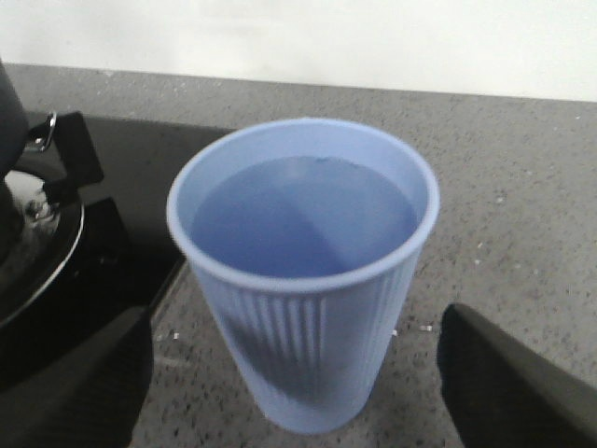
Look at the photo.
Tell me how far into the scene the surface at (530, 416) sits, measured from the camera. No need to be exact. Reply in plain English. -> The surface at (530, 416) appears at a camera distance of 0.08 m.
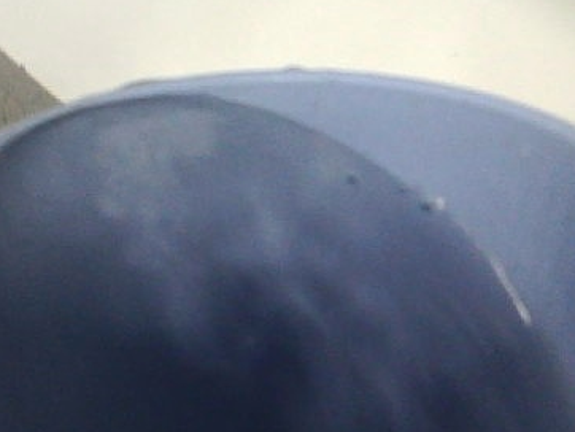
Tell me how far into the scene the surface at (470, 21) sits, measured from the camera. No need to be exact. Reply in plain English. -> The surface at (470, 21) appears at a camera distance of 0.36 m.
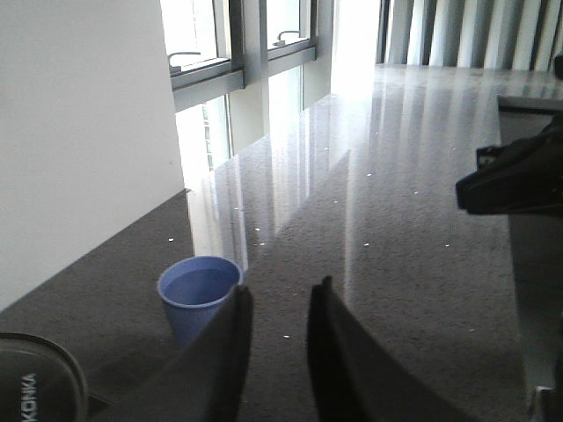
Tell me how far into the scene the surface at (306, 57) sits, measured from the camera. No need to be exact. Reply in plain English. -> The surface at (306, 57) appears at a camera distance of 2.34 m.
